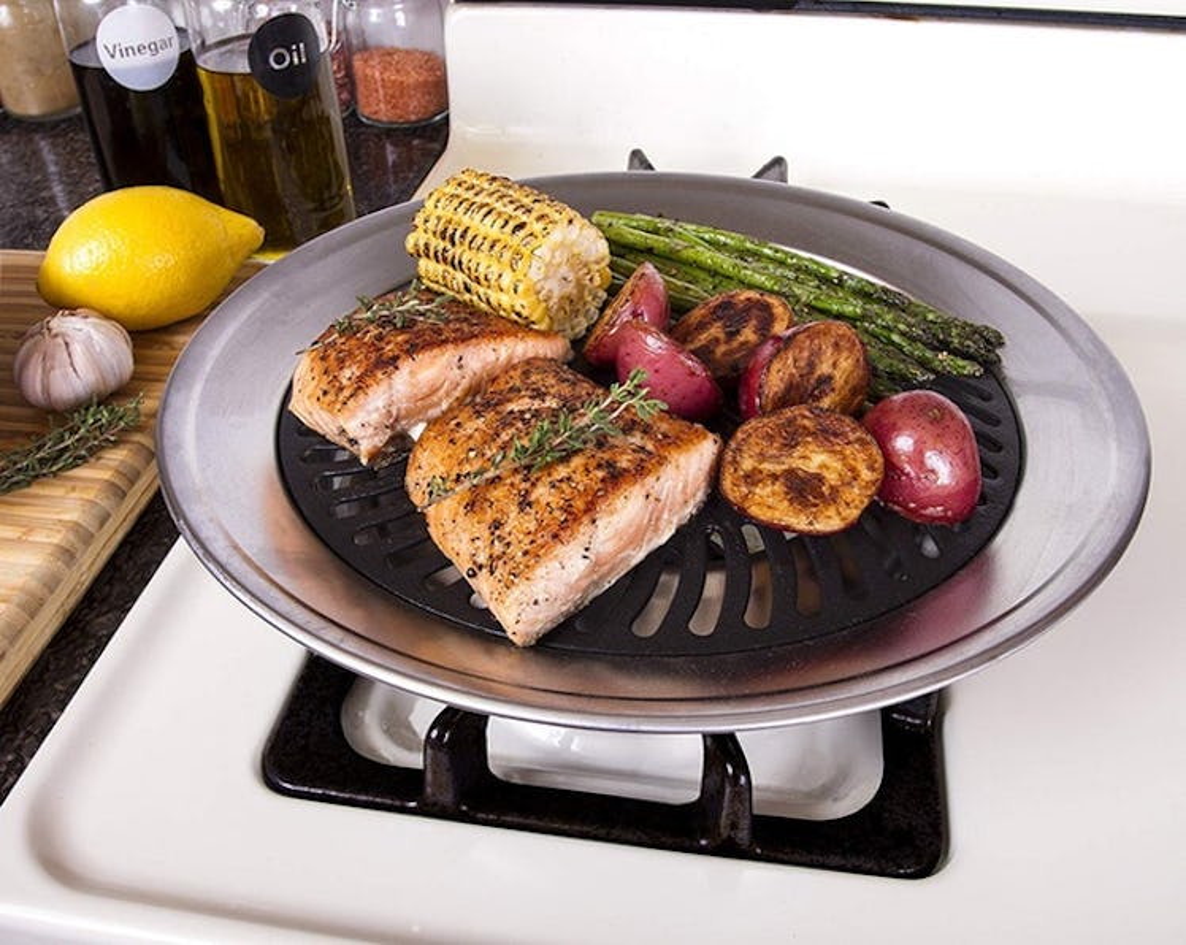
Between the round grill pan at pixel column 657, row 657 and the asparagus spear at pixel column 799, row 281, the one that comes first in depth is the round grill pan.
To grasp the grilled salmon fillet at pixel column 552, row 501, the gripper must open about 8.2cm.
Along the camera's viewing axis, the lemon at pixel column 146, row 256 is 73.1cm out.
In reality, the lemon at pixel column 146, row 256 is 5.9cm wide.
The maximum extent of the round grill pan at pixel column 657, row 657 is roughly 31.3cm.
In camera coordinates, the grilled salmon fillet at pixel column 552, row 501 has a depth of 54.9cm.
